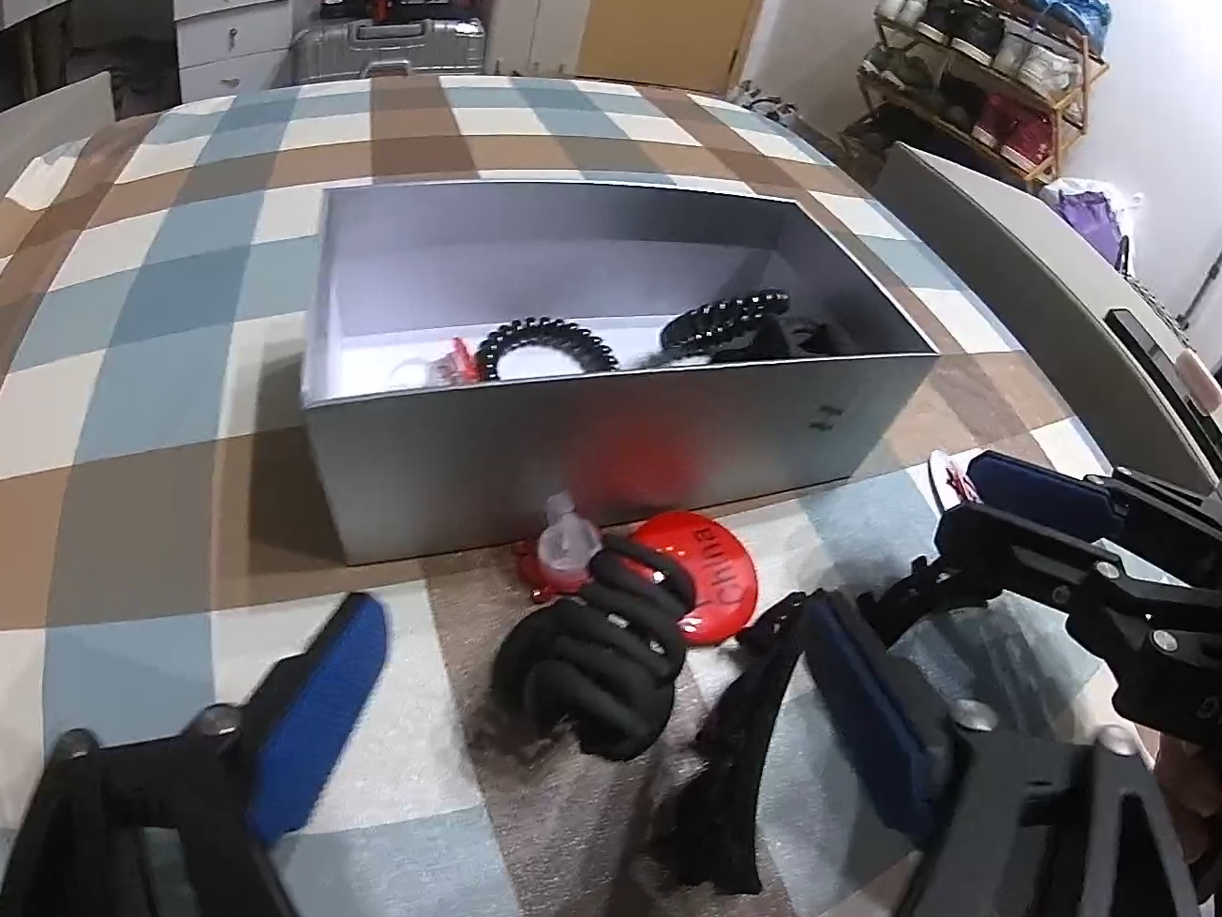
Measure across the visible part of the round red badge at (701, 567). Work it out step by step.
Actual span ≈ 4.1 cm
Edges: (672, 512), (737, 632)
Span in pixels = √((737 − 672)² + (632 − 512)²) = 136 px
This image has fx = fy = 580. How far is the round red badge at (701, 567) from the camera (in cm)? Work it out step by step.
Depth = focal length × actual span / span in pixels = 580 × 4.1 / 136 = 17.5 cm
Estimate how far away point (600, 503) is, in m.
0.16
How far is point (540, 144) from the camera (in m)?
0.35
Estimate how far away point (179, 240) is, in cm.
22.7
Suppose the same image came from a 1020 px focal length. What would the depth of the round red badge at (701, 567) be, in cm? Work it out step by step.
Depth = focal length × actual span / span in pixels = 1020 × 4.1 / 136 = 30.8 cm
